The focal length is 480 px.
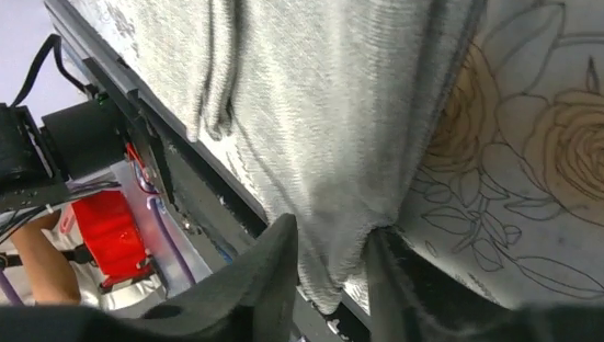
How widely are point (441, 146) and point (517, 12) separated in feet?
0.13

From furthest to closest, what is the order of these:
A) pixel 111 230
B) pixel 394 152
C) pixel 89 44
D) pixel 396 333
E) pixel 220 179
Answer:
pixel 111 230 > pixel 89 44 > pixel 220 179 > pixel 394 152 > pixel 396 333

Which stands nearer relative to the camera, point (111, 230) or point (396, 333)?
point (396, 333)

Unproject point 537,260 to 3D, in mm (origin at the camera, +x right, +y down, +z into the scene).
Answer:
(52, 20, 101)

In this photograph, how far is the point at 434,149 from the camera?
0.12 metres

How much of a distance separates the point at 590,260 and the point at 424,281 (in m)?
0.03

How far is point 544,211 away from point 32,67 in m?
0.46

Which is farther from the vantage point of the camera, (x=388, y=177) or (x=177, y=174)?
(x=177, y=174)

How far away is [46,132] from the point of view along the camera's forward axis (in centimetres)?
41.9

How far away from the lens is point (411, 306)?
76 millimetres

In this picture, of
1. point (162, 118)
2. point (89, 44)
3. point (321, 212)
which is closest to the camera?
point (321, 212)

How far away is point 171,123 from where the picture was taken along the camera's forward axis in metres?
0.35

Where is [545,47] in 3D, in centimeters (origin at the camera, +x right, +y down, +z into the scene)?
(4.2, -2.1, 7.9)

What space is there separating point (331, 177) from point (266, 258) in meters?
0.04

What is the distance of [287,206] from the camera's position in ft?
0.53

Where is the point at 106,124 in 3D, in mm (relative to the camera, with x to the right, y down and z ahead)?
(-173, -42, 434)

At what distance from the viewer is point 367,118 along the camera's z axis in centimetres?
10.9

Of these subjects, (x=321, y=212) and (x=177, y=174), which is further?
(x=177, y=174)

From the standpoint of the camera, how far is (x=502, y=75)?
0.09 meters

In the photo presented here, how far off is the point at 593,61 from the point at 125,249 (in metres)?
0.88

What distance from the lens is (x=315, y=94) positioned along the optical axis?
0.13 m

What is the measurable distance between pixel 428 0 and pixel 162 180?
13.55 inches

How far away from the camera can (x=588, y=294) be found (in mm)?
93
